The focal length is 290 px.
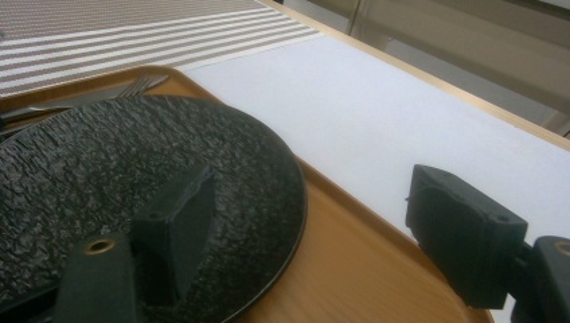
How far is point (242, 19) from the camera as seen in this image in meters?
0.48

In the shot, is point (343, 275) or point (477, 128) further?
point (477, 128)

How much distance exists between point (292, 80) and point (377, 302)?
0.27 m

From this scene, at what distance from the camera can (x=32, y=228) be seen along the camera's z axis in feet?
0.54

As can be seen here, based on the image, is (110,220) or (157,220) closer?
(157,220)

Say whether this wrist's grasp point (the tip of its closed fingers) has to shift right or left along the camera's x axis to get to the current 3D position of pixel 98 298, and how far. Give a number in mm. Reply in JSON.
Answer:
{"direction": "left", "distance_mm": 39}

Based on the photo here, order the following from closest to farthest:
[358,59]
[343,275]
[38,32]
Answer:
[343,275] < [38,32] < [358,59]

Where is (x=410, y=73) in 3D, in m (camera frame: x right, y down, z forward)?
(0.200, -0.139, 0.462)

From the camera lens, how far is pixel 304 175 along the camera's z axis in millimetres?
248

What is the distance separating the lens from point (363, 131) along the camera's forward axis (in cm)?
31.9

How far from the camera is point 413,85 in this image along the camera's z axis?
0.42 meters

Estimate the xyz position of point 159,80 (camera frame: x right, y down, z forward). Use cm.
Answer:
(-13.4, -8.7, 31.1)

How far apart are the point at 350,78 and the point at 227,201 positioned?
10.68 inches

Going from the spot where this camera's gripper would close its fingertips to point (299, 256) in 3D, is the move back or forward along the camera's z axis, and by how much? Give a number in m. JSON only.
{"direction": "forward", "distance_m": 0.084}

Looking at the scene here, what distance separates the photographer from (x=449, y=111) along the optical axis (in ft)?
1.27

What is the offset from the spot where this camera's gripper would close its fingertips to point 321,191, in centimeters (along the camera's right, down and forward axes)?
(2.2, 1.8, 12.7)

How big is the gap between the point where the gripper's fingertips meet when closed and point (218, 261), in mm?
100

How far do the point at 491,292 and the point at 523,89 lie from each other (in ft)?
5.49

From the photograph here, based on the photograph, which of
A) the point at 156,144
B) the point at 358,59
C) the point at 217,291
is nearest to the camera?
the point at 217,291

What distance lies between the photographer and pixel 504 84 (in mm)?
1362

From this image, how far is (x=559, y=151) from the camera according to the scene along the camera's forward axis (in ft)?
1.19

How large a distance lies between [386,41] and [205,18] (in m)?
1.41

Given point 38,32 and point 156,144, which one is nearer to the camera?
point 156,144

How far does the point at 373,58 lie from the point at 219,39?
239mm

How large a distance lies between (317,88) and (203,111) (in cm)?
16.5

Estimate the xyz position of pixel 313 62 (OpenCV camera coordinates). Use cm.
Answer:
(4.2, -14.1, 41.8)

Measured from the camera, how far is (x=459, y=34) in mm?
1376
